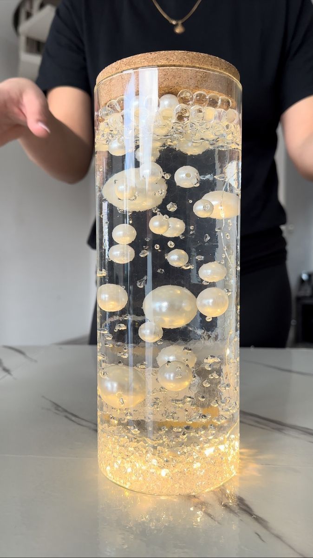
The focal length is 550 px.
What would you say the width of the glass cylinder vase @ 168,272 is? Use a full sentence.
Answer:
From the image, the width of the glass cylinder vase @ 168,272 is estimated at 93 mm.
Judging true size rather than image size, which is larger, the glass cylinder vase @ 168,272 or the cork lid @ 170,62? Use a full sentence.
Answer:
If the glass cylinder vase @ 168,272 and the cork lid @ 170,62 were placed side by side, the bigger would be the glass cylinder vase.
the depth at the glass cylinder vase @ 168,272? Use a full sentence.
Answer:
The z-distance from the camera to the glass cylinder vase @ 168,272 is 363 mm.
